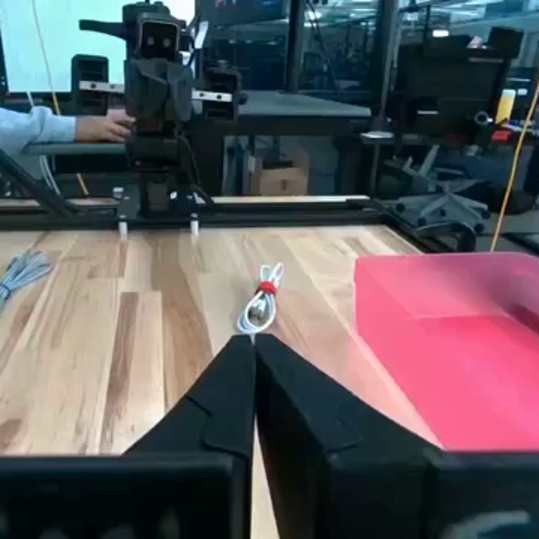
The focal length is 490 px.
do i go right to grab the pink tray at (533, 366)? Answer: Yep
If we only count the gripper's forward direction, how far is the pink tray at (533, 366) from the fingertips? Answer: 10.6 in
